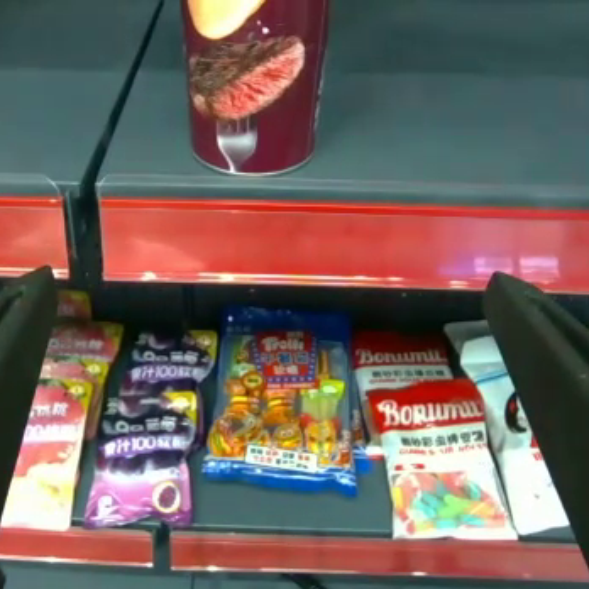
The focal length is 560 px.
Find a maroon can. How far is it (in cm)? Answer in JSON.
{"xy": [254, 39], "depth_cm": 23.1}
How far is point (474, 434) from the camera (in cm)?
59.8
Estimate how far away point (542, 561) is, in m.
0.573
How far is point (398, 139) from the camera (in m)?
0.301
